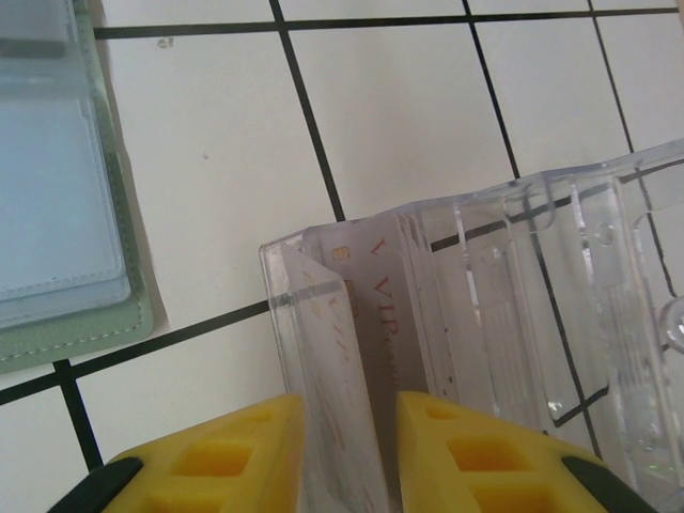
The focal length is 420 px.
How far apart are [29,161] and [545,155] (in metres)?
0.218

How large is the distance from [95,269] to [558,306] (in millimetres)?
199

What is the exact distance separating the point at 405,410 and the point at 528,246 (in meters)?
0.148

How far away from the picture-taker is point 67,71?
0.399 feet

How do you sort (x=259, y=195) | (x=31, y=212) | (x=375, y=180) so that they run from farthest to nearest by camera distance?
(x=375, y=180) > (x=259, y=195) > (x=31, y=212)

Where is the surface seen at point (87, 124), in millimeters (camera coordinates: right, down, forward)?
(-75, -40, 123)

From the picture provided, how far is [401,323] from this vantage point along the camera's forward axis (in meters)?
0.110

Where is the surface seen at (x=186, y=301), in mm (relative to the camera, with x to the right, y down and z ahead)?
(-50, 13, 136)

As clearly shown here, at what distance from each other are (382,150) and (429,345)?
95 millimetres

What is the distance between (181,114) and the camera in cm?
14.1

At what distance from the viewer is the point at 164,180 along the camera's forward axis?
0.137 meters

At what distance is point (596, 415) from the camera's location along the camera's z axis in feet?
0.696

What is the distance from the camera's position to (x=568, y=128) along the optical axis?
8.88 inches

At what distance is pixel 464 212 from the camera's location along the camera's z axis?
18.8 centimetres

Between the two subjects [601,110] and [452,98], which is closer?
[452,98]

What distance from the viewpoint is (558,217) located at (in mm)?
213

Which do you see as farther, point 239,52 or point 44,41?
point 239,52
